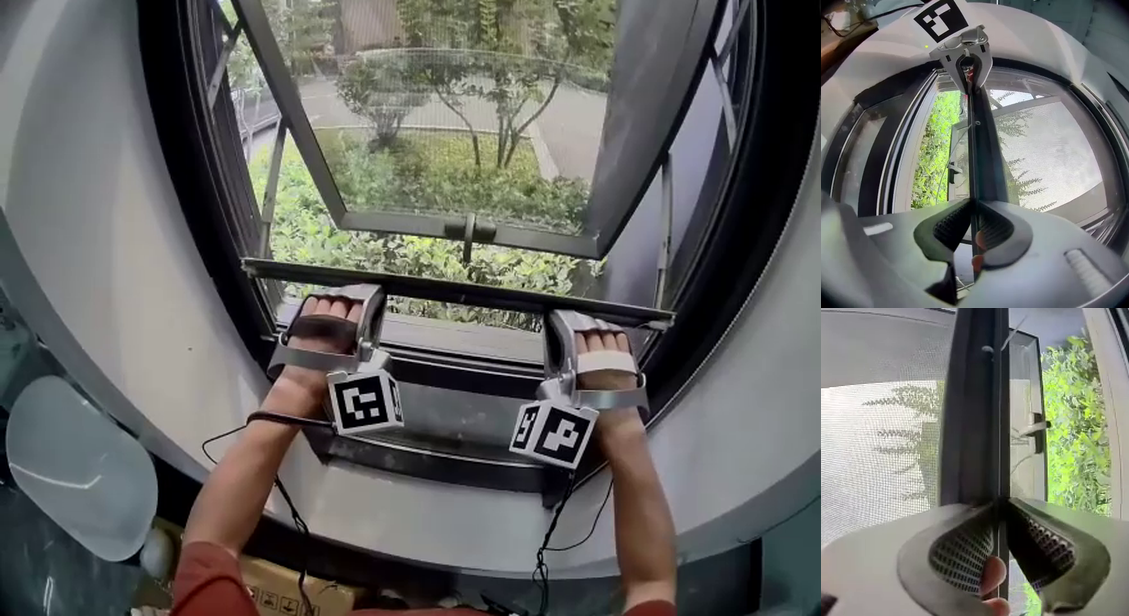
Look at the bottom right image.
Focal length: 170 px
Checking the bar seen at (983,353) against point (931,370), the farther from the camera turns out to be point (931,370).
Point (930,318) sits 14 inches from the camera.
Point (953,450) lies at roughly 4 inches from the camera.
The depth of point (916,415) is 15 inches.
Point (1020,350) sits 18 inches from the camera.
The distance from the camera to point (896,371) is 14 inches.
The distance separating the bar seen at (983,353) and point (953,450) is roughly 3 inches.
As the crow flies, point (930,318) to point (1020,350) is 12 inches.
